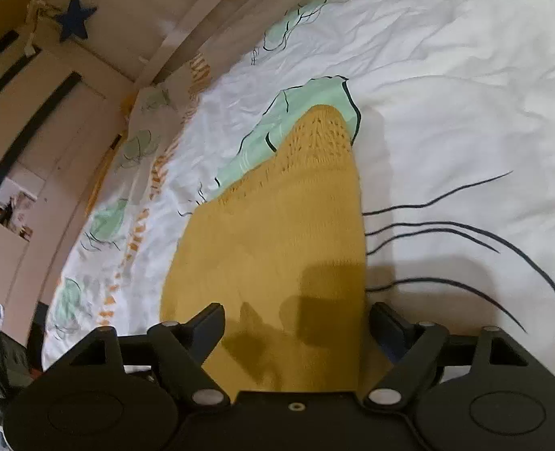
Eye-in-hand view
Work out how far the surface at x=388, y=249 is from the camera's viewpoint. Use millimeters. 152 millimeters.
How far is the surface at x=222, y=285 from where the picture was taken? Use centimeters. 19.6 centimeters.
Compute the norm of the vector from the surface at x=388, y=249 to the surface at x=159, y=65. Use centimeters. 132.8 centimeters.
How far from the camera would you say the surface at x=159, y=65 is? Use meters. 1.110 meters.
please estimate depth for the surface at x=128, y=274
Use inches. 19.8 inches.
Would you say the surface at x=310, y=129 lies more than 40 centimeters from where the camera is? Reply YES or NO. NO.
